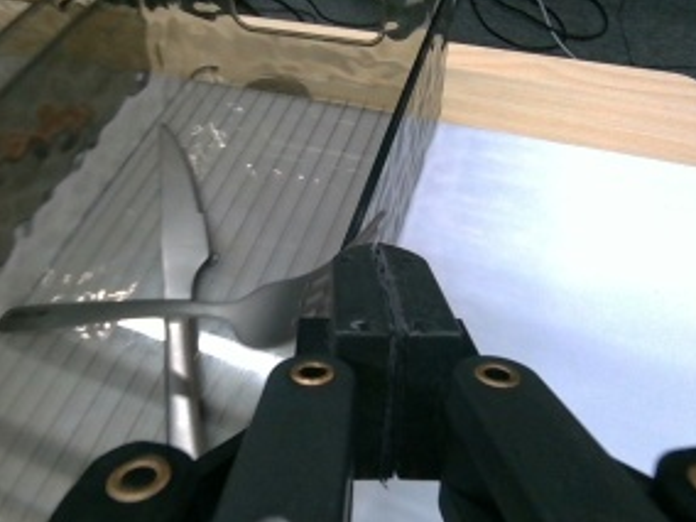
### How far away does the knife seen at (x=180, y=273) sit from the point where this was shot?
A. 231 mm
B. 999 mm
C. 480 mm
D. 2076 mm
A

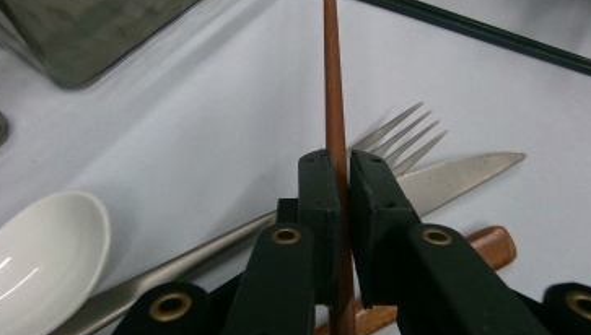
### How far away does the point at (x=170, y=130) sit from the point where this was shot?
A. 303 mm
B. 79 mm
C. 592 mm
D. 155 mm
D

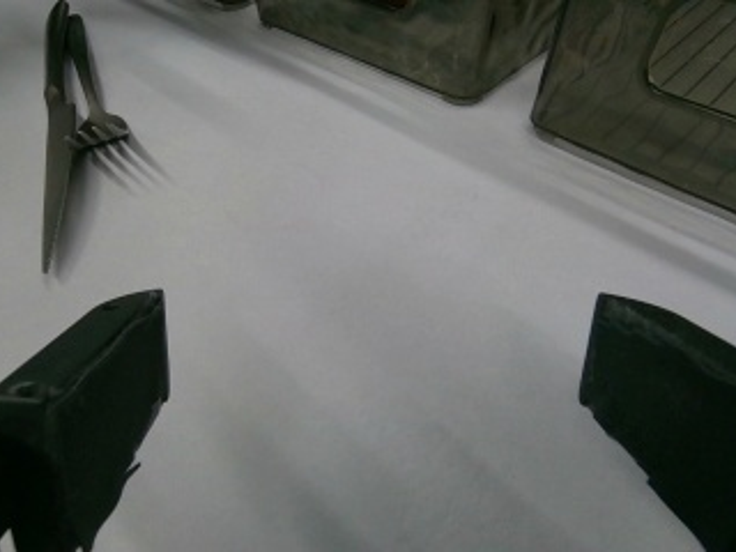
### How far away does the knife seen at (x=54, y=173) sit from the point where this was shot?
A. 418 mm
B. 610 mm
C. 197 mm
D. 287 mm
C

